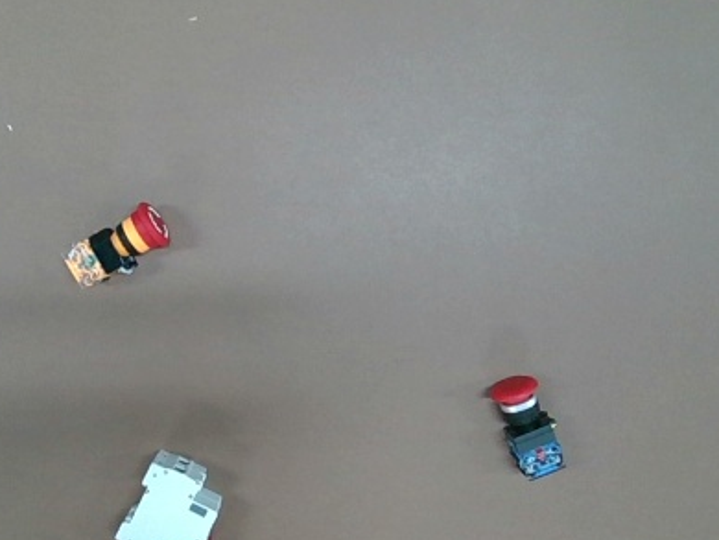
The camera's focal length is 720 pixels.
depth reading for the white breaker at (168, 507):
21 in
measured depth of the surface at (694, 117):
23 in
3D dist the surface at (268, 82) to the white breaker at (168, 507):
13 in
